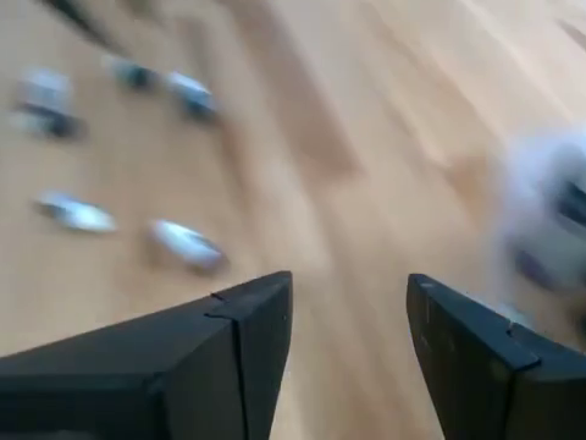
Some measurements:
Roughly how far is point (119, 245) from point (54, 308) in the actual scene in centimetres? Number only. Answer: 5.6
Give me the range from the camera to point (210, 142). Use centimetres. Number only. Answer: 29.5
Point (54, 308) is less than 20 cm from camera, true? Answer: No.
